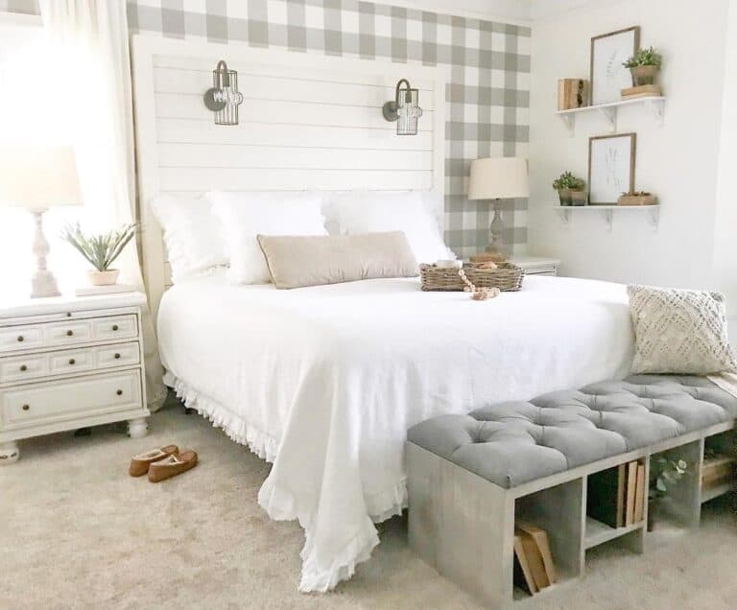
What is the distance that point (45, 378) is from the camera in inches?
117

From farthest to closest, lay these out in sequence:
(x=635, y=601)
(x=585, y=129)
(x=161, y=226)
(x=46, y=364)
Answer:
(x=585, y=129) > (x=161, y=226) > (x=46, y=364) > (x=635, y=601)

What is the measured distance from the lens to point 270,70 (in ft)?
12.7

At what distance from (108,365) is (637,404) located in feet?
7.18

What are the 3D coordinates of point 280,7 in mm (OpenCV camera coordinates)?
(-492, -1669, 3932)

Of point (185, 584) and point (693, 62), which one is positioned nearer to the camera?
point (185, 584)

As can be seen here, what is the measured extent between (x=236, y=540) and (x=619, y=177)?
10.7 ft

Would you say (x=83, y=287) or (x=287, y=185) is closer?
(x=83, y=287)

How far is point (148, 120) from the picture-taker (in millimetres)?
3553

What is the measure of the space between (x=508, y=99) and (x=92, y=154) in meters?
2.84

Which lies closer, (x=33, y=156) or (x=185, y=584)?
(x=185, y=584)

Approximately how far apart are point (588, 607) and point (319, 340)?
1033 millimetres

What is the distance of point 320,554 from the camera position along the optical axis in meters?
1.95

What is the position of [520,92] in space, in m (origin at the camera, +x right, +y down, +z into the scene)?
(1.07, -1.50, 4.94)

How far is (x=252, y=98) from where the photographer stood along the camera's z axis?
3.84 metres

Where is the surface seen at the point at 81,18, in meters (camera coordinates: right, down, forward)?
(-1.35, -1.34, 3.29)

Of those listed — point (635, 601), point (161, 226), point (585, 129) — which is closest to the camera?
point (635, 601)

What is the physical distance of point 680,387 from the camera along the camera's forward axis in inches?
94.0

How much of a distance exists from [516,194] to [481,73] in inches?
36.7

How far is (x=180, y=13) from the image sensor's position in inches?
144

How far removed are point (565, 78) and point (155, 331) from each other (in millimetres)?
3073

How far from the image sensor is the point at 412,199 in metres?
4.10

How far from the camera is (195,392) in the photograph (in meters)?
3.12
